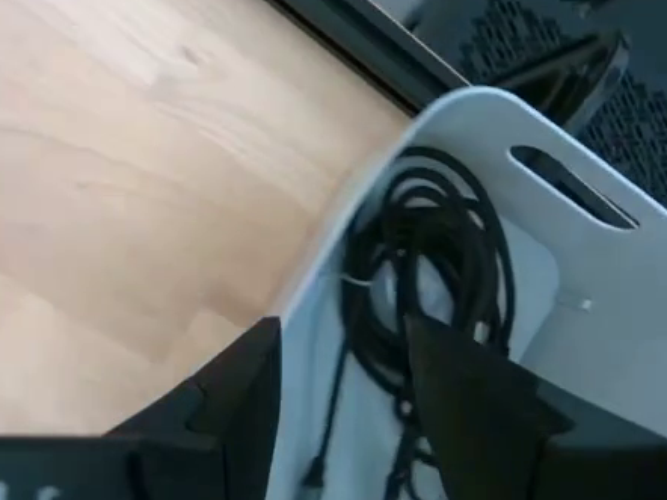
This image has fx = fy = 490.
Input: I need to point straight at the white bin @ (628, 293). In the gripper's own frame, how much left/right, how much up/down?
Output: It's 4.8 inches right and 1.2 inches down.
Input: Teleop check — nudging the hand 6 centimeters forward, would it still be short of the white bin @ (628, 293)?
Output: Yes
